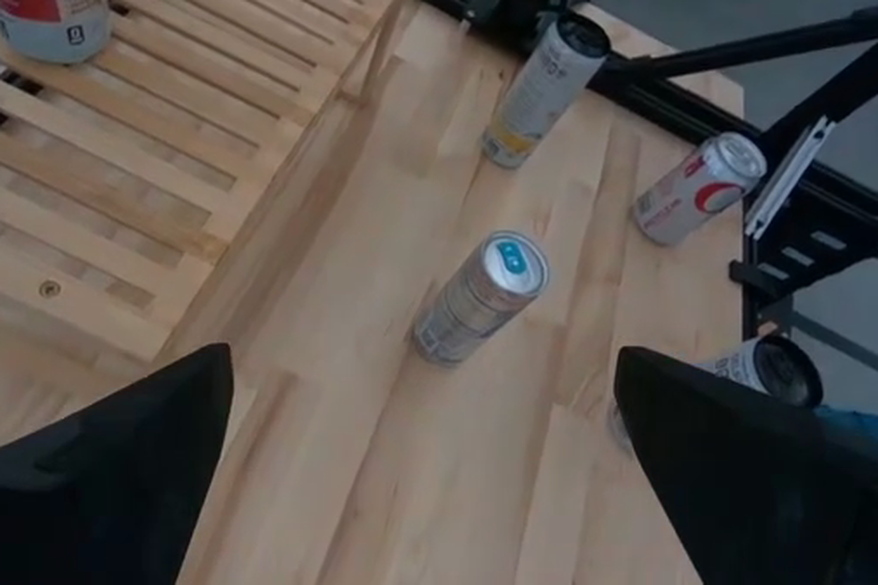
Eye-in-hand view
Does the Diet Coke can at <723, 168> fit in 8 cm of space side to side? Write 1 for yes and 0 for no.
1
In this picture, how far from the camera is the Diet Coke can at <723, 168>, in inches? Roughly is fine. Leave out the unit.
21
